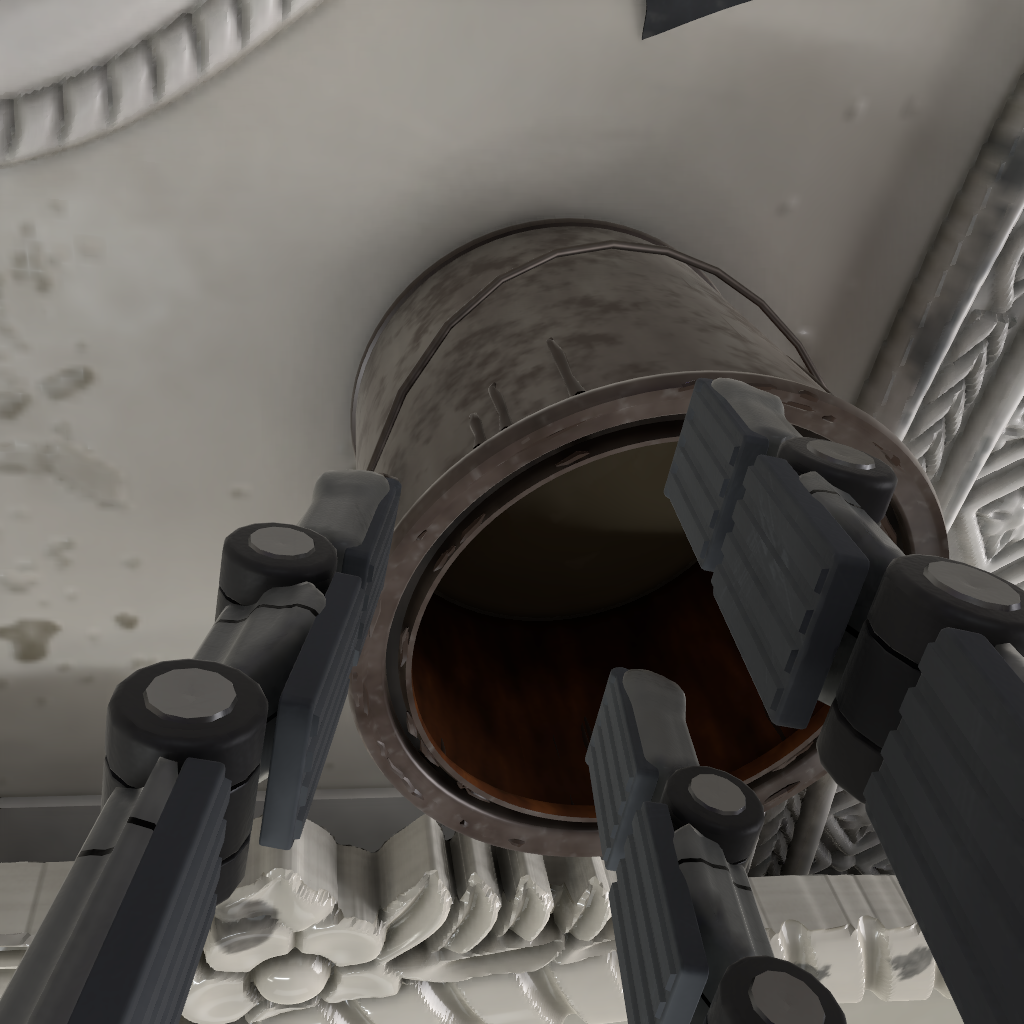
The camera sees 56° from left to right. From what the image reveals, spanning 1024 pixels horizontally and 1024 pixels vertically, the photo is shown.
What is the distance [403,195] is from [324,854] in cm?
29.2

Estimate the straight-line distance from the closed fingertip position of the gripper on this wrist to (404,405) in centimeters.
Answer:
20.3

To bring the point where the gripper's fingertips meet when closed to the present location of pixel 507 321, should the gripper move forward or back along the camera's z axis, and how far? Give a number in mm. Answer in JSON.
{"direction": "forward", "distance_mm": 184}

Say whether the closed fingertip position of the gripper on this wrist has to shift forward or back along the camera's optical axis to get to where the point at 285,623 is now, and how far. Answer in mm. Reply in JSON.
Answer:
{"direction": "back", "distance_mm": 35}

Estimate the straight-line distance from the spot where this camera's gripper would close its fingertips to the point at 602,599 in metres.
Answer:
0.33

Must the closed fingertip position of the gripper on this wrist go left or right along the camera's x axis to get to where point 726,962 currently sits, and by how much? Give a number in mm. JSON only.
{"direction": "right", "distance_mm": 26}

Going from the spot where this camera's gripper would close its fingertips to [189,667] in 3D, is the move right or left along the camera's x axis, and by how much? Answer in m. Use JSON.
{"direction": "left", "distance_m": 0.033}

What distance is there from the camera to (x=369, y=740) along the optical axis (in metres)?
0.32

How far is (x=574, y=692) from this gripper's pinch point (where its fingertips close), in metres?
0.30

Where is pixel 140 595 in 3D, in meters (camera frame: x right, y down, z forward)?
(-0.181, 0.041, 0.473)

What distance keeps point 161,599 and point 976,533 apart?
419 millimetres

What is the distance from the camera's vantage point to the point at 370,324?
41.7 centimetres

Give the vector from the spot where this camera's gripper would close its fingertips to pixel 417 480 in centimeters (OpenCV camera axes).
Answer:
(-2.9, -2.5, 14.7)

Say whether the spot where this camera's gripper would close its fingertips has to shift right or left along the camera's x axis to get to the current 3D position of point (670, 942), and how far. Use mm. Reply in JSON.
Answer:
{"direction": "right", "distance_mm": 19}

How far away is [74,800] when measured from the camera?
0.54 m

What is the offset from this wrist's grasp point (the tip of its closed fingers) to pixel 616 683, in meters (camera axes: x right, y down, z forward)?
(0.018, 0.014, 0.022)

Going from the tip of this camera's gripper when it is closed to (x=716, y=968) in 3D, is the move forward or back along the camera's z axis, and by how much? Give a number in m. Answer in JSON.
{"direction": "back", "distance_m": 0.026}

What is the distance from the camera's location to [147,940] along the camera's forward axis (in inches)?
2.72

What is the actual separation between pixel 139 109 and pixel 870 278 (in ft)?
1.04

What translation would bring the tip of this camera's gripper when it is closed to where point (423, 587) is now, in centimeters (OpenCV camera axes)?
(-2.7, 0.7, 14.3)
